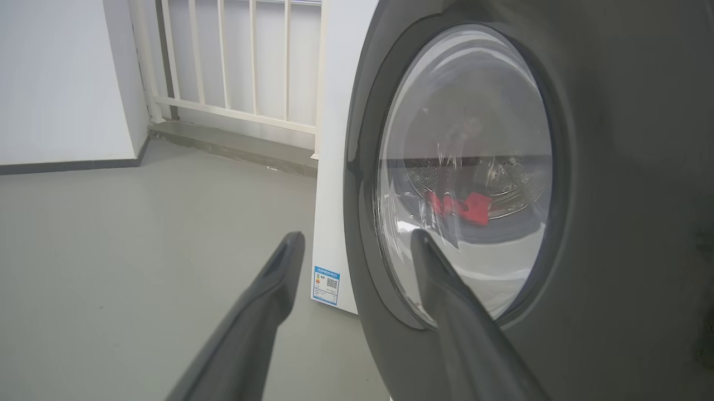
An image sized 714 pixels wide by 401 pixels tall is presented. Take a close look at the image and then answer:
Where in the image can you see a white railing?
(254, 62)

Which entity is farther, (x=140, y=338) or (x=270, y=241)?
(x=270, y=241)

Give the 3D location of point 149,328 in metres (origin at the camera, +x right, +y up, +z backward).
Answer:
(-0.468, -0.296, -0.598)

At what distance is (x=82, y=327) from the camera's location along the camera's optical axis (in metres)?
0.58

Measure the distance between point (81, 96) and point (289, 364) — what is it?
1.43m

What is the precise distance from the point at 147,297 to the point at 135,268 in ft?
0.46

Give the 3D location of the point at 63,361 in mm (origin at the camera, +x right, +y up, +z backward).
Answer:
(-589, -329, -507)

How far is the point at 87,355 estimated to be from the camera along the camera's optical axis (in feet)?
1.73

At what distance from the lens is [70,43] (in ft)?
3.32

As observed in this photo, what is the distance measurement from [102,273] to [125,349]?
0.30 m

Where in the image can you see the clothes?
(468, 205)

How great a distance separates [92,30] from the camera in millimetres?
1027

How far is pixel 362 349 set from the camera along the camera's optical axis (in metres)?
0.61

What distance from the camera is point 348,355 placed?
23.35 inches

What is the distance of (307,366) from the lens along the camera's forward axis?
56.3 cm

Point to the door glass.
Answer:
(463, 172)

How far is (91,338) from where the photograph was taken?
0.56 metres

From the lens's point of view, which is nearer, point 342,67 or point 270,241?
point 342,67

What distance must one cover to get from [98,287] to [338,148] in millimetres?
744
